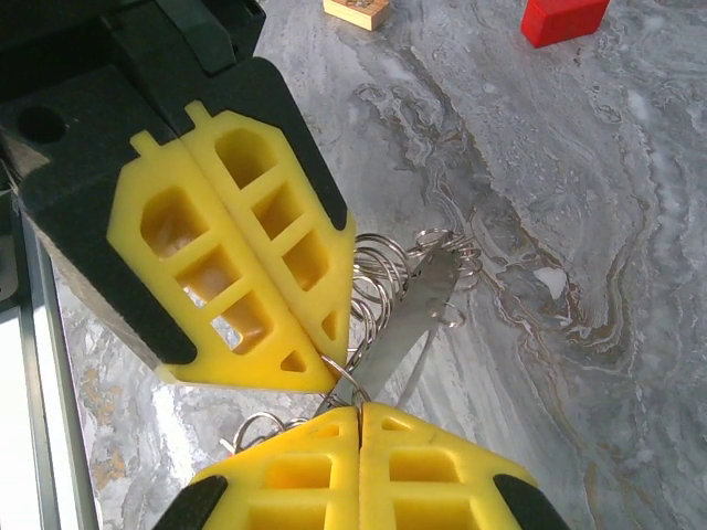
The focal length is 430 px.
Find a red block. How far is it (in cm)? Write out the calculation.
Position in the image: (550, 21)
Edge pixels: (521, 23), (599, 23)
Size in the image = 599 - 521 = 78 px
Real size ≈ 6.6 cm
Distance = focal length × real size / size in the image = 430 × 6.6 / 78 = 36.4 cm
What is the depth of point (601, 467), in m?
0.22
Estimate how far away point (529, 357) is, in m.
0.25
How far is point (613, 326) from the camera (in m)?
0.25
